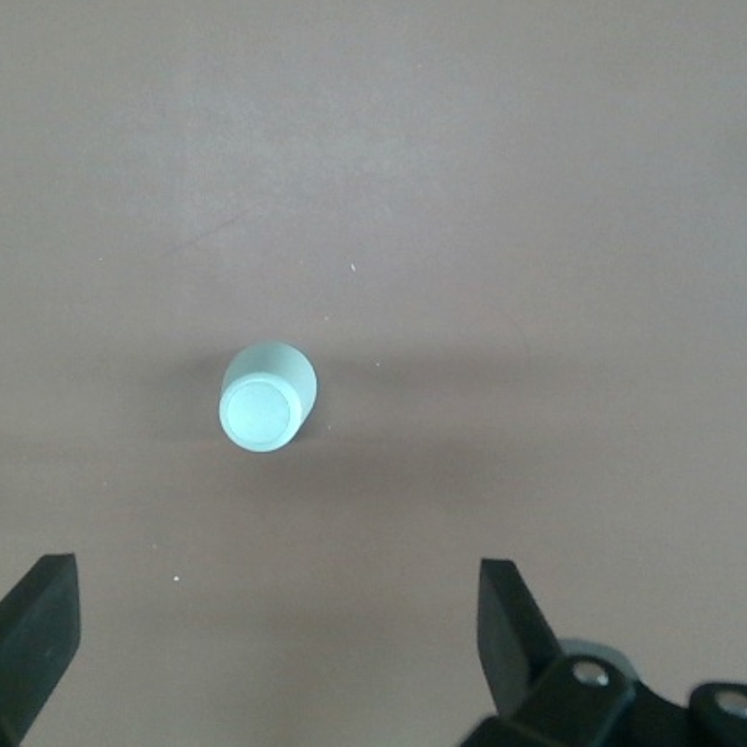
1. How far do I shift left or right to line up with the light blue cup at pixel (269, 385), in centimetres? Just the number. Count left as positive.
+2.7
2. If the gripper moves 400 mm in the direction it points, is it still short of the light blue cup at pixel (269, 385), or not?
No
